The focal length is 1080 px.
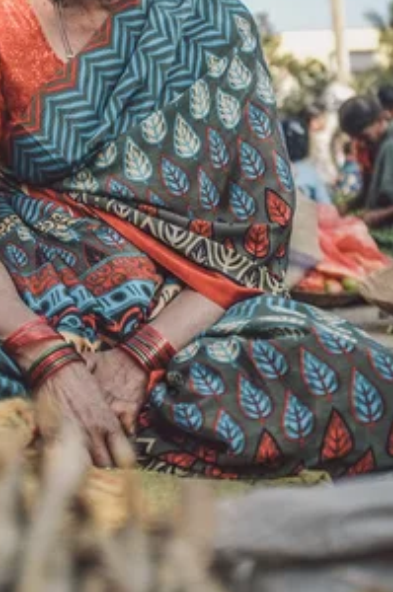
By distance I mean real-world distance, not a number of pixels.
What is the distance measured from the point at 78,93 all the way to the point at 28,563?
1.56m

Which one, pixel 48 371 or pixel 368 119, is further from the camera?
pixel 368 119

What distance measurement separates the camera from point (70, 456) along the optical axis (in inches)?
27.8

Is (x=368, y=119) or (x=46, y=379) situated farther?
(x=368, y=119)

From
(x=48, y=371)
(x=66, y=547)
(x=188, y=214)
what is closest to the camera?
(x=66, y=547)

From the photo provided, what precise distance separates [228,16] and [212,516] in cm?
167

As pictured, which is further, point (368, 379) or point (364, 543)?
point (368, 379)

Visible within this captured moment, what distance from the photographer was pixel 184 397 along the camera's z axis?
1.85m

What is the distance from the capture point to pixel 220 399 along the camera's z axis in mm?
1831

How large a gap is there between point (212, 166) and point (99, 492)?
1.21 metres

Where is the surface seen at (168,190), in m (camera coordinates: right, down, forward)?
(-0.05, -0.20, 2.04)

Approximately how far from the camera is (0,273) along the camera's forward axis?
1886 mm

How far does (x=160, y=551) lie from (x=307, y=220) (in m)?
4.95

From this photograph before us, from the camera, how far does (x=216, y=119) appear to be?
6.86 feet

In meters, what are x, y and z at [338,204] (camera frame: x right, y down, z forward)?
(1.18, -0.77, 9.05)

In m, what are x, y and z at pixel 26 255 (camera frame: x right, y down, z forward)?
(-0.32, -0.08, 2.00)

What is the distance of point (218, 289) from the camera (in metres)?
2.05

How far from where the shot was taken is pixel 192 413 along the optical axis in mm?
1821

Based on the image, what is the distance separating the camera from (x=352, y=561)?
79 centimetres

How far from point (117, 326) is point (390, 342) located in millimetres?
2456

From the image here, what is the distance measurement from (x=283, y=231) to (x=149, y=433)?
20.3 inches

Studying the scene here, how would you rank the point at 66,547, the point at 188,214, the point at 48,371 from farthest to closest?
the point at 188,214 → the point at 48,371 → the point at 66,547

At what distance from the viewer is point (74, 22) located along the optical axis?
86.5 inches
